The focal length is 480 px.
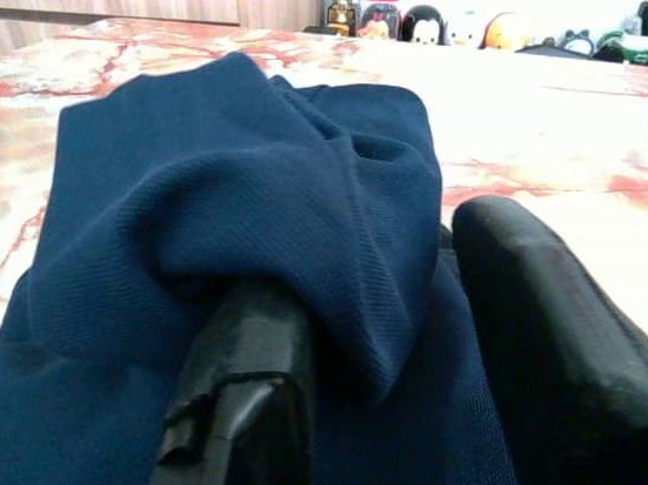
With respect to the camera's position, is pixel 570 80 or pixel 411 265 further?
pixel 570 80

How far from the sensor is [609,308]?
0.207ft

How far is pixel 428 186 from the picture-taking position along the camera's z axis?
11.0 centimetres

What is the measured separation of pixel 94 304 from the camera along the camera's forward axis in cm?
7.2

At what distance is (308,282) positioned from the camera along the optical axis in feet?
0.22

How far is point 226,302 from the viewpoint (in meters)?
0.07

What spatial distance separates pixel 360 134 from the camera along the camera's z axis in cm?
11.7

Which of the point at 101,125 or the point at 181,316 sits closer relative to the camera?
the point at 181,316

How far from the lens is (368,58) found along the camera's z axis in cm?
64.7

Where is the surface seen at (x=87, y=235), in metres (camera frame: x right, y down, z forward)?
(-0.036, -0.001, 0.073)

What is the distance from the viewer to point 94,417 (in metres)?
0.10

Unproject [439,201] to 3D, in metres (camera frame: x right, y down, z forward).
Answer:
(0.027, -0.009, 0.111)

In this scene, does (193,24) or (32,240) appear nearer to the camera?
(32,240)

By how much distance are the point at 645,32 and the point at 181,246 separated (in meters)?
1.40

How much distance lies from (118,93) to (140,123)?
0.95 inches

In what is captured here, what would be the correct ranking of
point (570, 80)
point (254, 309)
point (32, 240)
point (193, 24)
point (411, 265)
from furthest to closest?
point (193, 24), point (570, 80), point (32, 240), point (411, 265), point (254, 309)

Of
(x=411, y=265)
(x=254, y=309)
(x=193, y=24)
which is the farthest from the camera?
(x=193, y=24)

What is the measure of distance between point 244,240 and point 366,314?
20mm

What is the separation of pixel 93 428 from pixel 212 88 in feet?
0.28

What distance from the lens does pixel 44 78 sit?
0.55 metres

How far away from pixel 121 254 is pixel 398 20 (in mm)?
1216

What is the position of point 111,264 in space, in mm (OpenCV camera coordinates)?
(-31, 3, 70)
